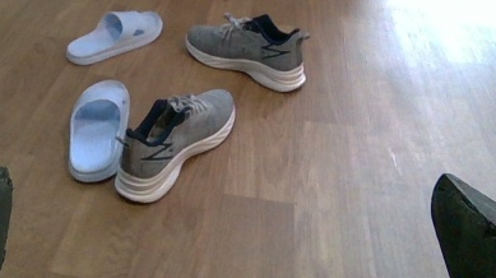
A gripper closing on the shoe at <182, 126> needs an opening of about 9.0 cm.
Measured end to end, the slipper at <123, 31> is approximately 22.9 cm.
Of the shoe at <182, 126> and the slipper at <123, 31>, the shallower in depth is the shoe.
